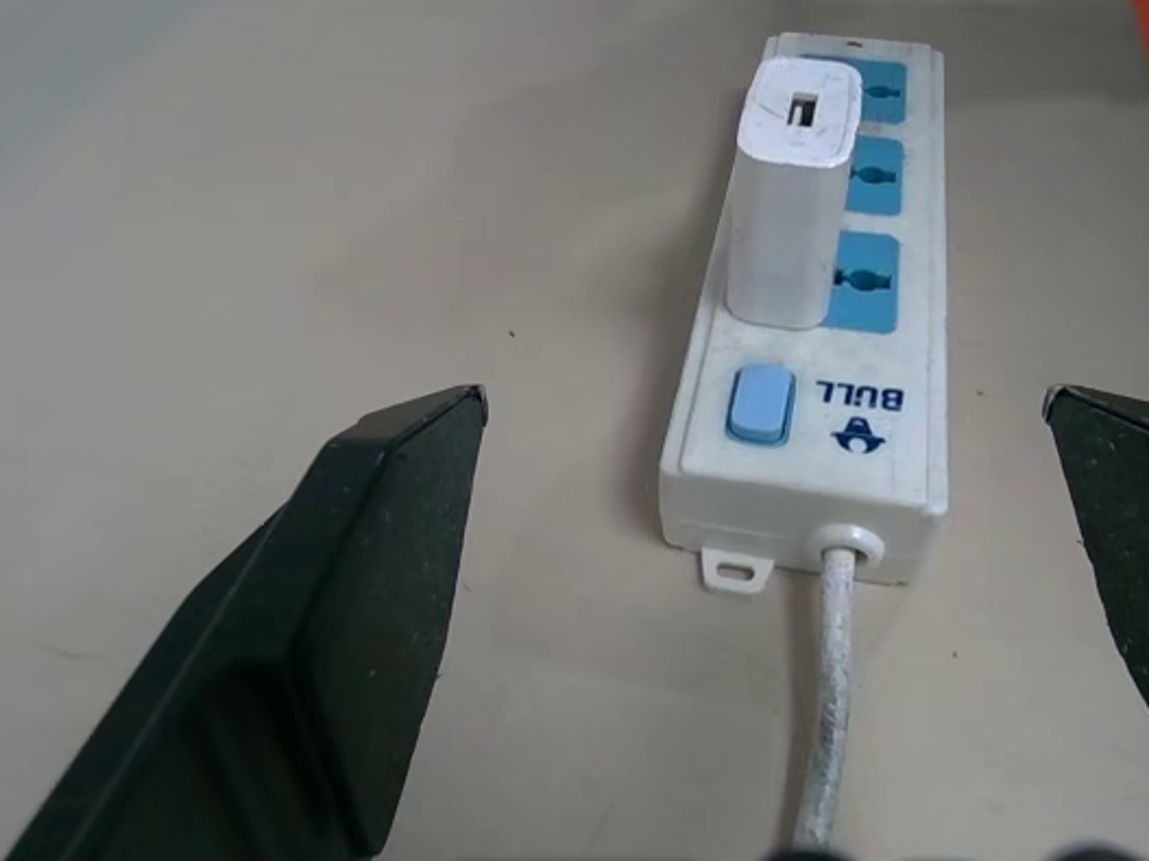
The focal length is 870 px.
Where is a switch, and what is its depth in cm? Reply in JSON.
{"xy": [762, 404], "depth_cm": 18.1}
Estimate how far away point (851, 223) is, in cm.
22.0
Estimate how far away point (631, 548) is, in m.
0.203
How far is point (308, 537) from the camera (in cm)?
6.6
